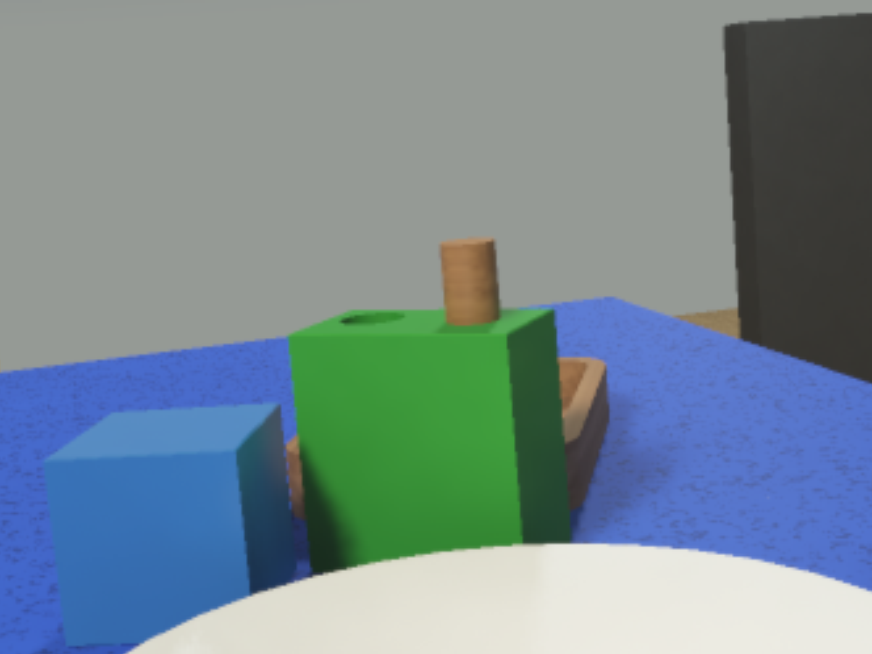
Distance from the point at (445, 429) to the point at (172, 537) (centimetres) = 7.8 centimeters
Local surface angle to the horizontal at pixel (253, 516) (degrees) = 89°
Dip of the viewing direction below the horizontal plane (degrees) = 10°
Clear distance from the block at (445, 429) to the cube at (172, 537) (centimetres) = 0.5 centimeters
